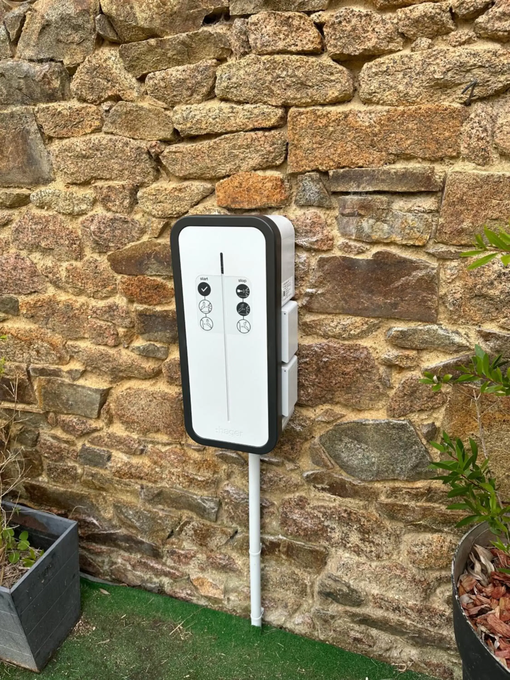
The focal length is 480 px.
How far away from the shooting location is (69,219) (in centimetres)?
157

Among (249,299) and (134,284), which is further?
(134,284)

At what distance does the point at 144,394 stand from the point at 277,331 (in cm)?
63

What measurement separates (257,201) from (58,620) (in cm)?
153

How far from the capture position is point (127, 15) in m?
1.32

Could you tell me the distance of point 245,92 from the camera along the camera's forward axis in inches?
50.0

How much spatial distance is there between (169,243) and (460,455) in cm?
96

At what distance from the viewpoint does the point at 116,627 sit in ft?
5.58

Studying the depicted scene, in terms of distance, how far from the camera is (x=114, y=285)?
61.6 inches

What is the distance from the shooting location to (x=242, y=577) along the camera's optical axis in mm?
1712

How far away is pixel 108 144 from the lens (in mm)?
1444

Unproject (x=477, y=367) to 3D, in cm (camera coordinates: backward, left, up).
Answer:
(-108, -50, -6)

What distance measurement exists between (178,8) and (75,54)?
36cm

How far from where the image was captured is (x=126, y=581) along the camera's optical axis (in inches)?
74.2

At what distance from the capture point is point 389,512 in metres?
1.44

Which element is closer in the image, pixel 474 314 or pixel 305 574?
pixel 474 314

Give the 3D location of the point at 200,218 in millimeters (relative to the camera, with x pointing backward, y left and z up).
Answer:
(-1217, 139, 309)

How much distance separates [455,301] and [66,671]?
167 centimetres

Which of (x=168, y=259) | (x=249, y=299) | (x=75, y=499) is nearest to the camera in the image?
(x=249, y=299)

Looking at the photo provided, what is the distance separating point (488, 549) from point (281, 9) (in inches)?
59.1

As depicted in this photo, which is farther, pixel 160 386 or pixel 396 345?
pixel 160 386

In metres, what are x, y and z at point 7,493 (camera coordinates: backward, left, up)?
(-1.96, 1.01, -0.63)

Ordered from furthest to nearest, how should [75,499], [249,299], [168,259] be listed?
[75,499] > [168,259] > [249,299]
